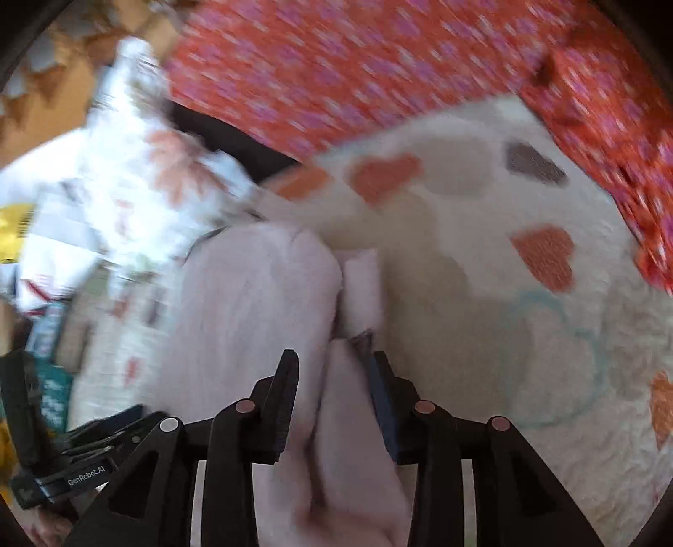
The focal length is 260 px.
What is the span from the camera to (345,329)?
163 mm

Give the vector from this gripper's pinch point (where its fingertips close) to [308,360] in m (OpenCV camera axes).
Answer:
(-0.015, 0.005, 0.018)

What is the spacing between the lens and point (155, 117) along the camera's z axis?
10.06 inches

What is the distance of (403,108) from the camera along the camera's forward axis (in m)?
0.307

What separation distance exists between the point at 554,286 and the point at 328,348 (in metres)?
0.166

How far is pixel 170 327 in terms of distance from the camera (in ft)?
0.976

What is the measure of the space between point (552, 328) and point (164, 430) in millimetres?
208

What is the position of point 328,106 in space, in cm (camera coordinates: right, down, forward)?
(-0.5, -27.0, 31.4)

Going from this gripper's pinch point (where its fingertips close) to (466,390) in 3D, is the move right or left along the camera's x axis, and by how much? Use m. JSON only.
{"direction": "right", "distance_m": 0.081}

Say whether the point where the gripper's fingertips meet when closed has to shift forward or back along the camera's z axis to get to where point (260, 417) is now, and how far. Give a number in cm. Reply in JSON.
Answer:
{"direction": "back", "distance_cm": 5.5}

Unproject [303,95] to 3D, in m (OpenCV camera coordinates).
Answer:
(-0.042, -0.283, 0.298)

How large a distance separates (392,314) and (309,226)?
0.437ft

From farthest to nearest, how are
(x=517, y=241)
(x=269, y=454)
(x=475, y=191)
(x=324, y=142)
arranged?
(x=324, y=142) > (x=475, y=191) > (x=517, y=241) > (x=269, y=454)

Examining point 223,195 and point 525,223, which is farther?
point 223,195

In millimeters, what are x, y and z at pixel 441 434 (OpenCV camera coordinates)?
(32, 42, 61)

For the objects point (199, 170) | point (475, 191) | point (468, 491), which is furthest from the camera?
point (199, 170)

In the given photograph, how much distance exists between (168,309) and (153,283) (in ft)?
0.372

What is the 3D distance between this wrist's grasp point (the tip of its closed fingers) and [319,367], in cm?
1.9

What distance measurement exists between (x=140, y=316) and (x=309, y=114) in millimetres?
435

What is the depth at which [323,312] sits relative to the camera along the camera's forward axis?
164 millimetres

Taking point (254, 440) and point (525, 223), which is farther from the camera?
point (525, 223)

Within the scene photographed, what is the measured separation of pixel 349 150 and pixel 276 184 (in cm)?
11.4

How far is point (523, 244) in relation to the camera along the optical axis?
0.156 m

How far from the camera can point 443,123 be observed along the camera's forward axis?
10.45 inches

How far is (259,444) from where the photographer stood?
0.211 ft

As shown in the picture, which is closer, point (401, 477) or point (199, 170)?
point (401, 477)

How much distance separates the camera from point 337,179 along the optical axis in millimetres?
285
